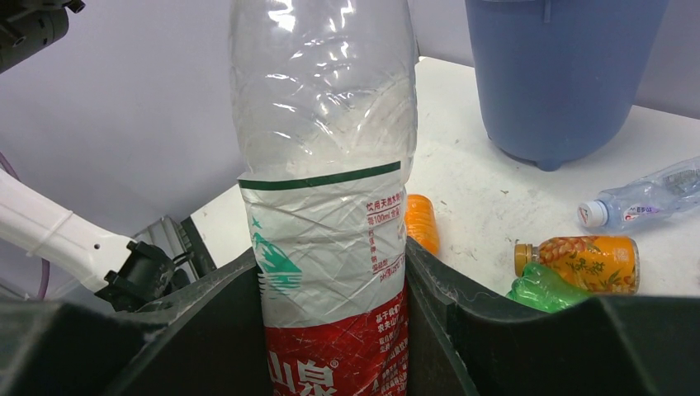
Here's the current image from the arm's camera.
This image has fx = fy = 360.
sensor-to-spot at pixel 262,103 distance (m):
0.09
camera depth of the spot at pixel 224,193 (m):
0.78
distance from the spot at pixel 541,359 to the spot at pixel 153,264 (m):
0.53
